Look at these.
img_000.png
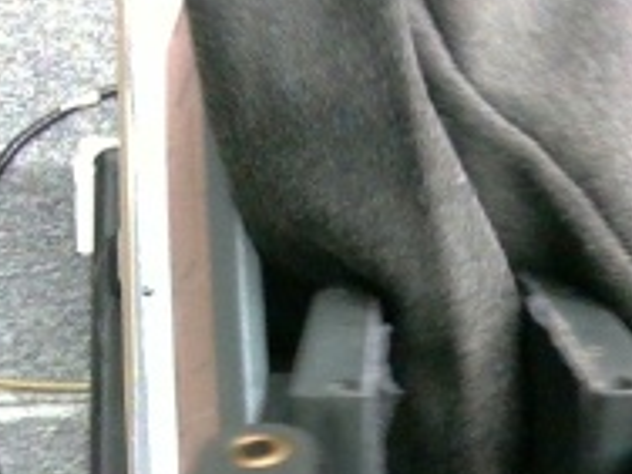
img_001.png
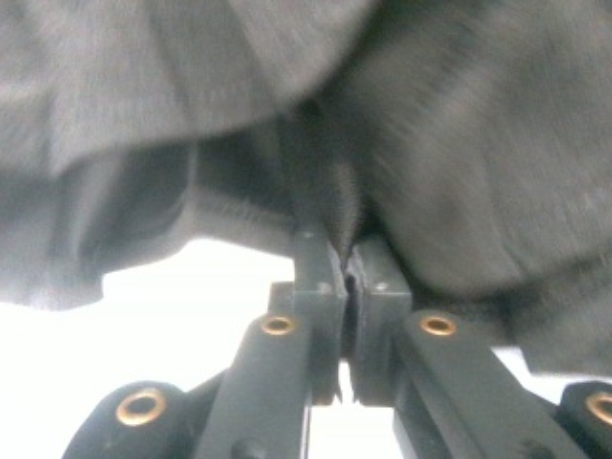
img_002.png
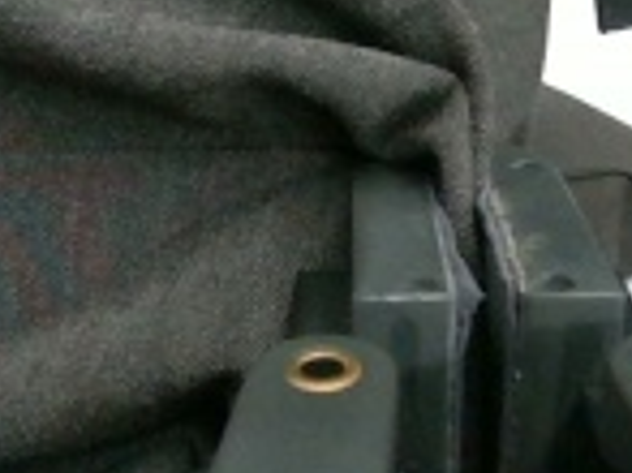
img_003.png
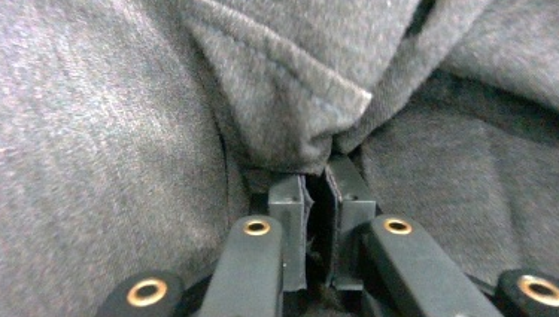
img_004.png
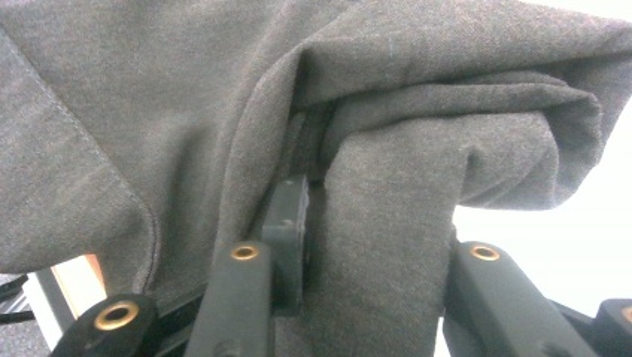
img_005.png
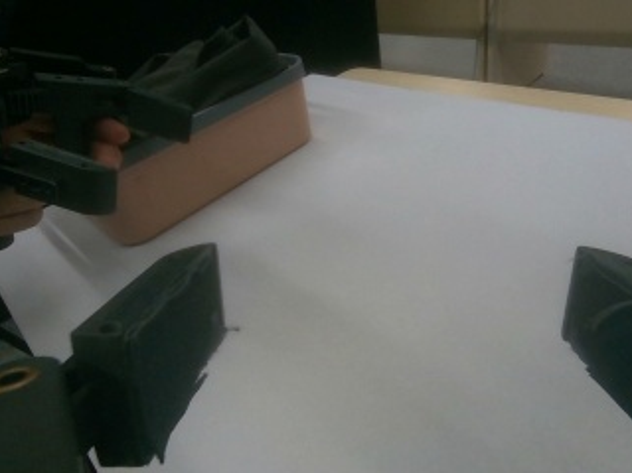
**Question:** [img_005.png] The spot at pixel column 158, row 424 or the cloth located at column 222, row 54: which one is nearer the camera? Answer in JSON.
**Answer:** {"estimate": "spot at pixel column 158, row 424"}

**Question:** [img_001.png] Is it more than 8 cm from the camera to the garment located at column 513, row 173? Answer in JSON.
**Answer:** {"estimate": true}

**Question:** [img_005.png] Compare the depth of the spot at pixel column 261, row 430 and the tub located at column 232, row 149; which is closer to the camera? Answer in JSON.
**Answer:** {"estimate": "spot at pixel column 261, row 430"}

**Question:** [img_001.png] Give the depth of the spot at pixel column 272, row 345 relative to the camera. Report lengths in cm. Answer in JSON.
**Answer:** {"estimate_cm": 6.8}

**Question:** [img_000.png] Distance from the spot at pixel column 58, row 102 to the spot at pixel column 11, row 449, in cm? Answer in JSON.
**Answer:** {"estimate_cm": 39.6}

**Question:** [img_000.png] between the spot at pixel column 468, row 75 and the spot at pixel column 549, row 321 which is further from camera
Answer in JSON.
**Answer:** {"estimate": "spot at pixel column 468, row 75"}

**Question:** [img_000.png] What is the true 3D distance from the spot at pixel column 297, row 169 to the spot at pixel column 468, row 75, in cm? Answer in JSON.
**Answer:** {"estimate_cm": 3.1}

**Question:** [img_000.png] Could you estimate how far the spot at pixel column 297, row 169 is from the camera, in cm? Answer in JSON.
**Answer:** {"estimate_cm": 10.3}

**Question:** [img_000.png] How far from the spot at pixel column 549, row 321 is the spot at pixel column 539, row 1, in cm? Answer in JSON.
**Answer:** {"estimate_cm": 6.2}

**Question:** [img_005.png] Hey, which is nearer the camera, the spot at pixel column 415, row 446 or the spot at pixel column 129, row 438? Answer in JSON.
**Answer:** {"estimate": "spot at pixel column 129, row 438"}

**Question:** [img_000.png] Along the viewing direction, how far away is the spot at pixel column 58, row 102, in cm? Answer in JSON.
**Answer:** {"estimate_cm": 89.8}

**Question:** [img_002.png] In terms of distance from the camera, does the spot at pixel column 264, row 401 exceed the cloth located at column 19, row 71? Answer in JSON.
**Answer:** {"estimate": false}

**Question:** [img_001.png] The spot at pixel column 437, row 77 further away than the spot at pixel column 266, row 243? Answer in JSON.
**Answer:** {"estimate": false}

